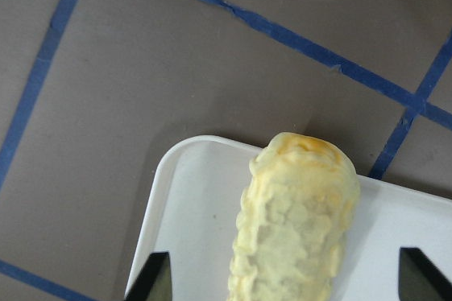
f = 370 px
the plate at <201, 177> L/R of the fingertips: left
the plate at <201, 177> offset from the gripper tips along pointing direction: 9.8 centimetres
